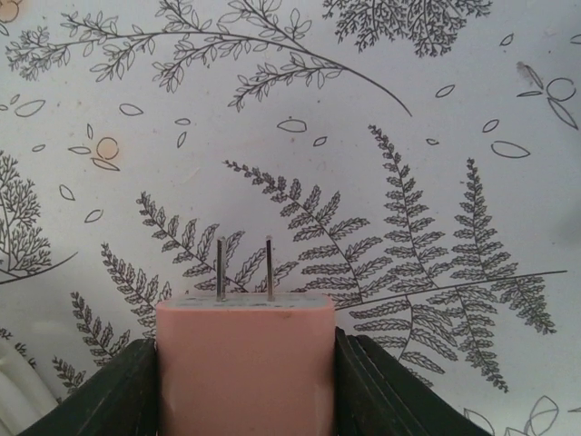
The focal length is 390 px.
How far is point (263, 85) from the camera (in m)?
0.117
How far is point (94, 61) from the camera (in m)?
0.126
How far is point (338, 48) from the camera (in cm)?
11.5
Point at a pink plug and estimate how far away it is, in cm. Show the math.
Pixel: (244, 342)
Edges: (156, 337), (333, 337)
Span in the image = 333 - 156 = 177 px
Real span ~ 4.1 cm
Distance = focal length * real span / span in the image = 390 * 4.1 / 177 = 9.0 cm
